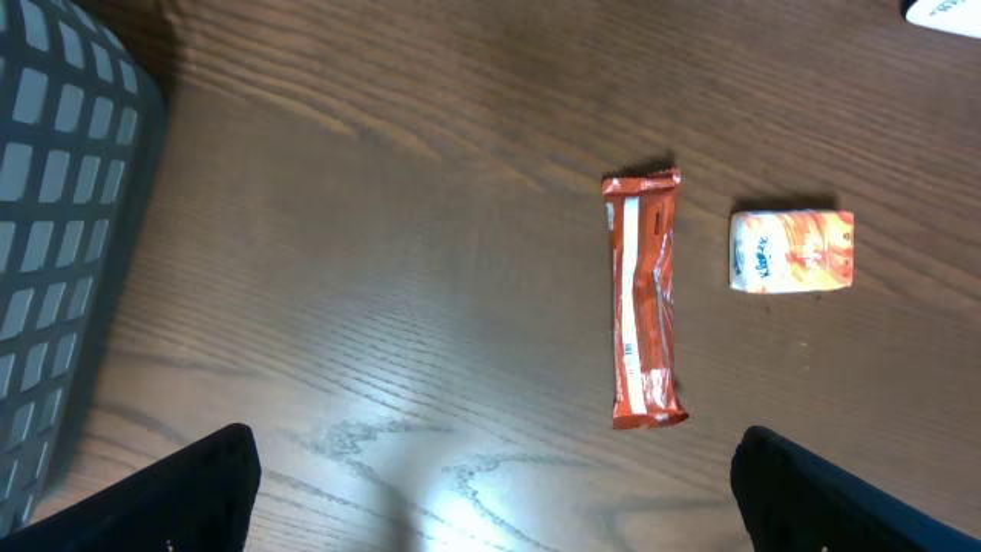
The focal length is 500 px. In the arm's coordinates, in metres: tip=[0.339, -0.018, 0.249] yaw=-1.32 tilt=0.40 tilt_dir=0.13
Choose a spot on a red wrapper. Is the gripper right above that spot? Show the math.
Red wrapper: at (641, 198)
Where the gripper would land: (473, 301)
Gap right in the picture ≈ 0.115 m
Gap up in the picture ≈ 0.073 m
Picture right, in the arm's axes = (cos(yaw), sin(yaw)) = (cos(-1.32), sin(-1.32)) = (0.248, -0.969)
Picture up, in the arm's axes = (-sin(yaw), cos(yaw)) = (0.969, 0.248)
Move = gap right × picture right + gap up × picture up = 0.115 × (0.248, -0.969) + 0.073 × (0.969, 0.248) = (0.099, -0.093) m
New position = tip + move = (0.339, -0.018) + (0.099, -0.093) = (0.438, -0.111) m
Distance to move = √(0.099² + (-0.093)²) = 0.136 m
Lined up (within 0.02 m)? 0.136 ≥ 0.02, so no
